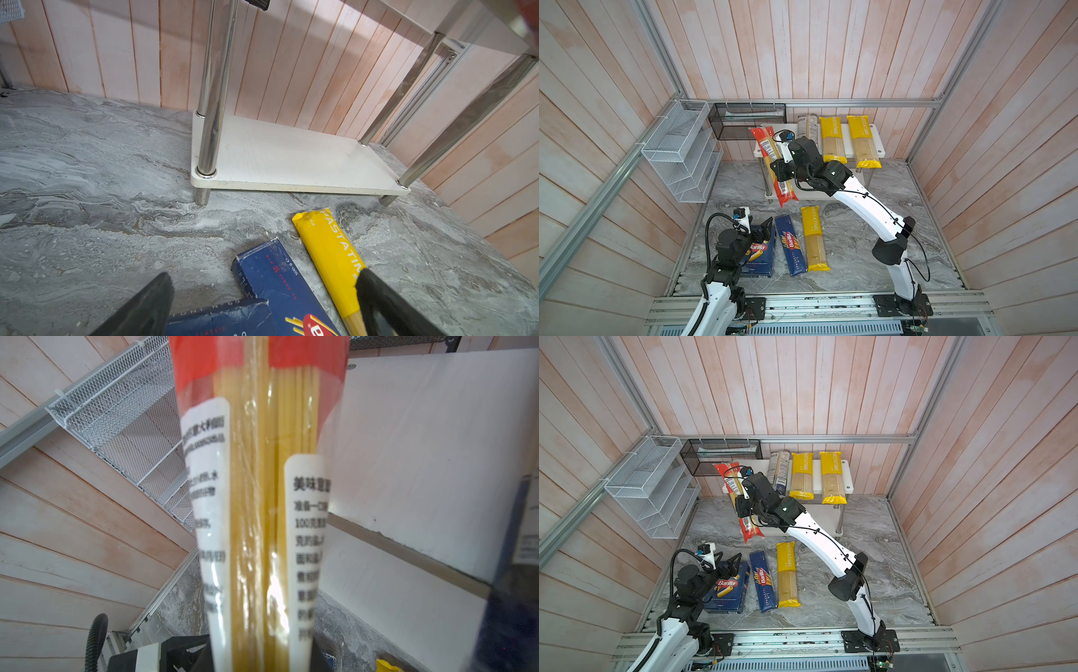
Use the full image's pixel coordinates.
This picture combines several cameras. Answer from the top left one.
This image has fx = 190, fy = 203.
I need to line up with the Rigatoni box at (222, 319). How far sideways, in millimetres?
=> 34mm left.
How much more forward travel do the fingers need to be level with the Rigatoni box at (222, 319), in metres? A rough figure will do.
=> 0.03m.
